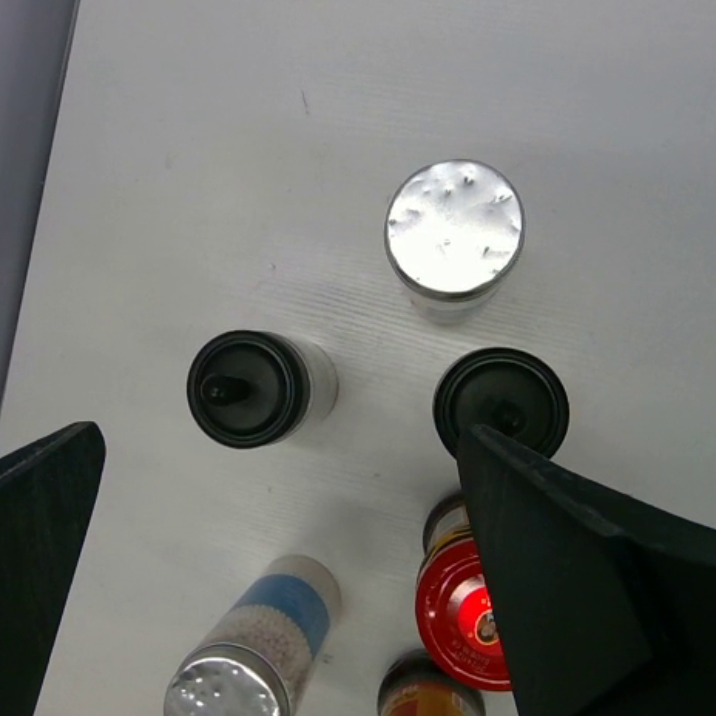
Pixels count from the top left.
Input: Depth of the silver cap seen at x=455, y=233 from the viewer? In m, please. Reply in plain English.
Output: It's 0.25 m away.
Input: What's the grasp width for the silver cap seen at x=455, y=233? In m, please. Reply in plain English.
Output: 0.06 m wide.
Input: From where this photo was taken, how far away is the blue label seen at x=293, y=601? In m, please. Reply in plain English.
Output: The depth is 0.34 m.
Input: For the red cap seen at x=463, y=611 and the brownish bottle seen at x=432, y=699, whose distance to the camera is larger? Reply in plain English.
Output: The brownish bottle is farther.
